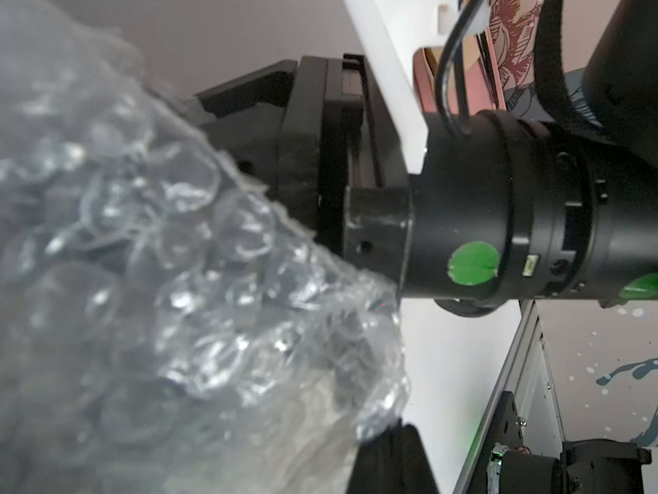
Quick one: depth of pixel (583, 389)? Its depth is about 65.0 centimetres.
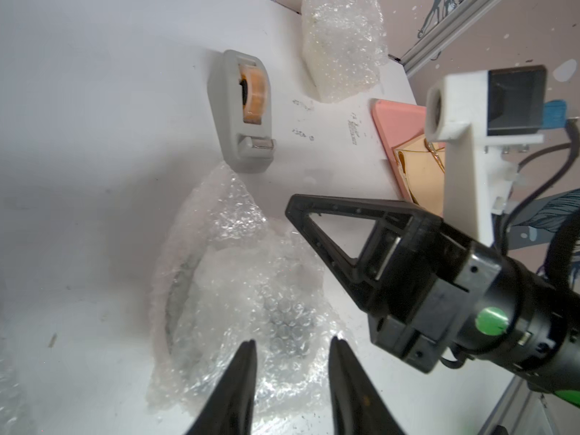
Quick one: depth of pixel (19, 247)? Its depth is about 16.9 centimetres.
